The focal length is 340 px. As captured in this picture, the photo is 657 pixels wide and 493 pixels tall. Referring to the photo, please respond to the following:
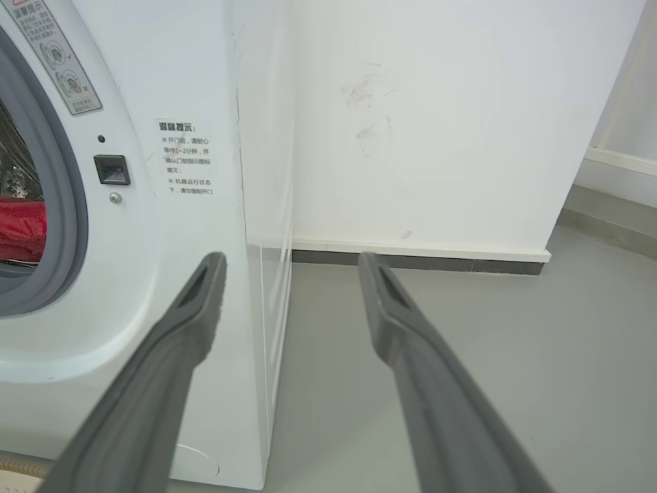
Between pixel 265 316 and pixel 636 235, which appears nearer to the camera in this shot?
pixel 265 316

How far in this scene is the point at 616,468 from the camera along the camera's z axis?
21.96 inches

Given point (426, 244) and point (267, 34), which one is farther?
point (426, 244)

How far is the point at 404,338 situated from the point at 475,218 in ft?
2.96

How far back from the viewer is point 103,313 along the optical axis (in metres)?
0.31

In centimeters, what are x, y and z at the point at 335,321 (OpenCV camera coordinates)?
(1.5, 17.4, 79.8)

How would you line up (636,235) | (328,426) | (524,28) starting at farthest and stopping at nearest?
(636,235), (524,28), (328,426)

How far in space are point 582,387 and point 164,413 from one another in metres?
0.84

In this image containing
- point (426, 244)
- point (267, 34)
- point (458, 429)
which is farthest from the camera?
point (426, 244)

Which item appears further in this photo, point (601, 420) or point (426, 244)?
point (426, 244)

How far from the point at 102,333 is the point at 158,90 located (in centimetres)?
25.8

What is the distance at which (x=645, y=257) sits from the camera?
44.08 inches

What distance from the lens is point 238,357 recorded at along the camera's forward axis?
31.0cm

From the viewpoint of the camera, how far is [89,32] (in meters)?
0.17

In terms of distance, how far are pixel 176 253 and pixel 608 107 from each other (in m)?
1.53

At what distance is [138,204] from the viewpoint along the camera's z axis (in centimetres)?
24.3

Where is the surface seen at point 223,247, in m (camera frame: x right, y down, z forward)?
(-0.078, 0.001, 0.243)

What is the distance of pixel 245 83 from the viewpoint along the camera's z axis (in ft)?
0.69

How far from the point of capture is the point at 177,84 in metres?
0.18

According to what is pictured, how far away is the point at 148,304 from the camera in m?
0.27

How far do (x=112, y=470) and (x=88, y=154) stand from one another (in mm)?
245

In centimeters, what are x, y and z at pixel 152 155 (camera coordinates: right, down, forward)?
(-11.3, -5.9, 20.5)

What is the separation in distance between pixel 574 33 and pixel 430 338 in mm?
884
